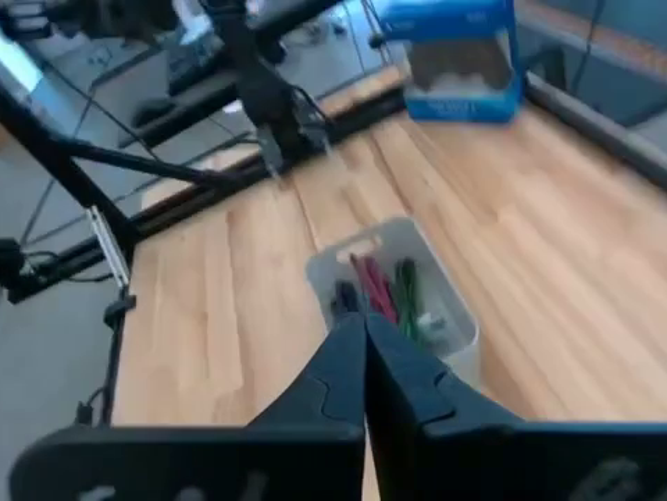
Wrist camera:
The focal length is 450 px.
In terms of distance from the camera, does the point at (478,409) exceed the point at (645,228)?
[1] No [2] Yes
1
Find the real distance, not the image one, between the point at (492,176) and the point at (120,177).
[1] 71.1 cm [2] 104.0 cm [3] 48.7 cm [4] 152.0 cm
1
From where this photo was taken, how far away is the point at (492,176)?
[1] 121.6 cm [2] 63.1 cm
2
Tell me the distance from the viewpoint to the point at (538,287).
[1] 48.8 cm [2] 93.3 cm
1
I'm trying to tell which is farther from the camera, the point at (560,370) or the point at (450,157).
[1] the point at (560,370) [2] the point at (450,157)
2
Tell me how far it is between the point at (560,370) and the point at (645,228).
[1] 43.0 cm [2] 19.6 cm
2
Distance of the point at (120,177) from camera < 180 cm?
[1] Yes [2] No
1
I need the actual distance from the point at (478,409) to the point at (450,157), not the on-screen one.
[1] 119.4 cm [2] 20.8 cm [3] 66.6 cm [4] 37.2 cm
3
